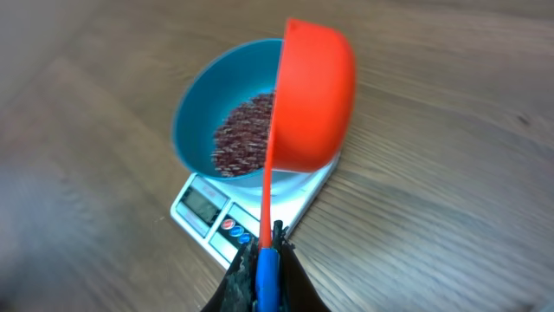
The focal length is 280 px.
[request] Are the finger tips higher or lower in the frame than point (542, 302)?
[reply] Higher
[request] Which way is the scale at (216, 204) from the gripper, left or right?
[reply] left
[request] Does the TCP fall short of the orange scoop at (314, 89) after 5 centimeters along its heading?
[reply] No
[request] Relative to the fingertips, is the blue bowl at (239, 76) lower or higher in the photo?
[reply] Higher
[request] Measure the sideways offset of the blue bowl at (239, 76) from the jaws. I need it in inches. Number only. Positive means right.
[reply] -1.8
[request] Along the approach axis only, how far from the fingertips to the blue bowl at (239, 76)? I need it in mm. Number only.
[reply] 283
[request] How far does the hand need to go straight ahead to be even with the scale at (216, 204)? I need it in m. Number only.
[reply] 0.210
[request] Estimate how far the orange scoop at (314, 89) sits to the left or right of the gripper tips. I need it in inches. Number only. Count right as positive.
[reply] 0.6
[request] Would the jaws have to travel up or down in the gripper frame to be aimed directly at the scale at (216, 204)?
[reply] down
